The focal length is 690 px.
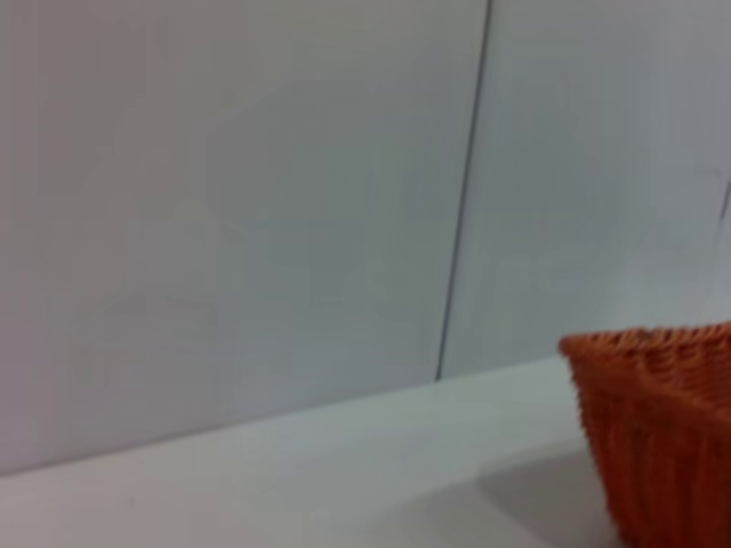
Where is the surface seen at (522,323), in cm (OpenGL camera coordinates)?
(13.8, -3.9, -58.2)

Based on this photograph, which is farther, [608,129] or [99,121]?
[608,129]

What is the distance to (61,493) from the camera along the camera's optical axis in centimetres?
36.8

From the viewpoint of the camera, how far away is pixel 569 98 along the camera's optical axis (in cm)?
53.5

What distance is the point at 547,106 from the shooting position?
0.525 metres

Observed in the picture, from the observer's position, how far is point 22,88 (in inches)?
12.92

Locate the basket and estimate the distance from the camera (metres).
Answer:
(663, 424), 0.326 metres

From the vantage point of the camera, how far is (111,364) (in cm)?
39.2

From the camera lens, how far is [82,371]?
0.383m

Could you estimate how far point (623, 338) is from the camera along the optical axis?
0.398m

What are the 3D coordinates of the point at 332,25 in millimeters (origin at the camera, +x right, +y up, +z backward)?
(-15, 147, -410)

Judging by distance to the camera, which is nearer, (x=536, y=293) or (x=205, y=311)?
(x=205, y=311)

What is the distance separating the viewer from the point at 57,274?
1.182 feet

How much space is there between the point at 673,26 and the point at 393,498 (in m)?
0.449

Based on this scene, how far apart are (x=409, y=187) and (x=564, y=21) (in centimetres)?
17.4

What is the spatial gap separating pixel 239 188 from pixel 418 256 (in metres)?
0.150

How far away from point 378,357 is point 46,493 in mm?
231
